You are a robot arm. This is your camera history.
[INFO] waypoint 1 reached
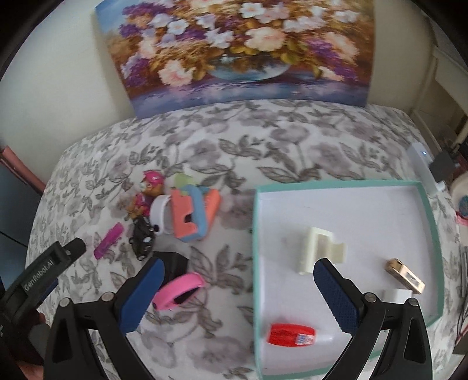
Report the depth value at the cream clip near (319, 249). About 0.177 m.
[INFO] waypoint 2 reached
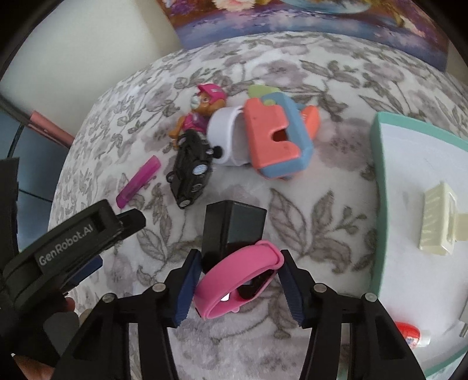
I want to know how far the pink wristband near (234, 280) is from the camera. Estimated at 0.087 m.
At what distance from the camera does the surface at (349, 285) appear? Estimated at 0.106 m.
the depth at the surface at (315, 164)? I'd estimate 0.137 m.
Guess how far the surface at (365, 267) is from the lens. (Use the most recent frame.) The surface at (365, 267) sits about 0.105 m away.
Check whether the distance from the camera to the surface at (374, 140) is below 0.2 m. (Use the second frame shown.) yes
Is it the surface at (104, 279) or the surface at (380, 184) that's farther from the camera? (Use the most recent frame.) The surface at (104, 279) lies farther out.
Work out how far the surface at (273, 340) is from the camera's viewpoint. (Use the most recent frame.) Its depth is about 0.113 m.
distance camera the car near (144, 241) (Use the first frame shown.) It's roughly 0.197 m from the lens.
